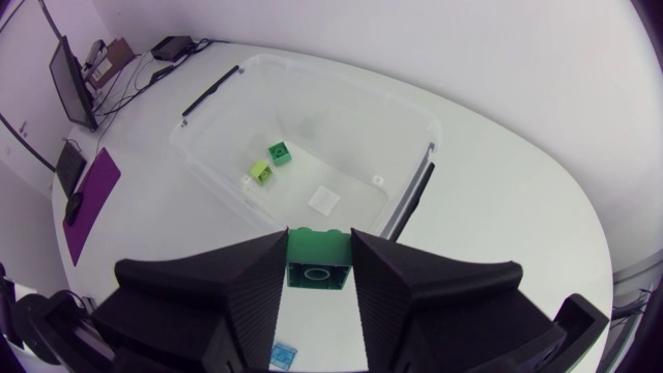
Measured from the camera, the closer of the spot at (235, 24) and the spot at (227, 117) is the spot at (227, 117).
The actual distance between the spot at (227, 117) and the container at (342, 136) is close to 17.2 cm.
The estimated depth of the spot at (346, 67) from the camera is 54.0 cm.
